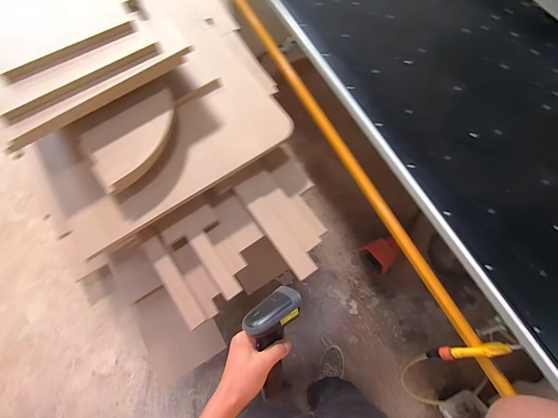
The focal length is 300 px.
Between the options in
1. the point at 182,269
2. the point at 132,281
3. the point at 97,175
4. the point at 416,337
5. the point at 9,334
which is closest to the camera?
the point at 97,175

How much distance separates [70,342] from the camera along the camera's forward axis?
1.55 m

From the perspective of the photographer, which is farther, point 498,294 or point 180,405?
point 180,405

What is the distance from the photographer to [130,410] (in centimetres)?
142.7

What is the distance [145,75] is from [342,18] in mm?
537

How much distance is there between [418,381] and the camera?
1312mm

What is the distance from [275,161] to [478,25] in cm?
66.4

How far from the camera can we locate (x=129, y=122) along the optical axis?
2.444 ft

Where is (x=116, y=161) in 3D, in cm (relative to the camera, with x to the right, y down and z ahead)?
(-38.0, -11.2, 70.0)

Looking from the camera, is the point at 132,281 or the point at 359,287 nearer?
the point at 132,281

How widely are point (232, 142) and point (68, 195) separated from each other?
425 mm

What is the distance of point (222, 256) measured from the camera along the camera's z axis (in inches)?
30.08

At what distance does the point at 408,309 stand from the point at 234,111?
1.24m

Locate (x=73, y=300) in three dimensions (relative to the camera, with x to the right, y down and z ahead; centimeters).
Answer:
(-109.3, 48.8, 159.0)

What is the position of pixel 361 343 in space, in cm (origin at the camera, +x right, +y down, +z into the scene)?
(38.9, 63.7, 141.6)

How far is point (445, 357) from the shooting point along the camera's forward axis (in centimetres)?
75.2

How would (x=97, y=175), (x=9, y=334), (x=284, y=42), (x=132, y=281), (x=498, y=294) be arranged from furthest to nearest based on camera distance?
(x=9, y=334) > (x=132, y=281) > (x=284, y=42) > (x=97, y=175) > (x=498, y=294)

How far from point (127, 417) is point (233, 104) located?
60.15 inches

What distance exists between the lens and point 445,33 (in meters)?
0.81

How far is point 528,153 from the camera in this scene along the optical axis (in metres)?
0.64

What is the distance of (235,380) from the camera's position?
1.451 ft

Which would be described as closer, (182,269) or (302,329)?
(182,269)

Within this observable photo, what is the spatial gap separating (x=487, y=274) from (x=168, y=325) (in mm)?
1121
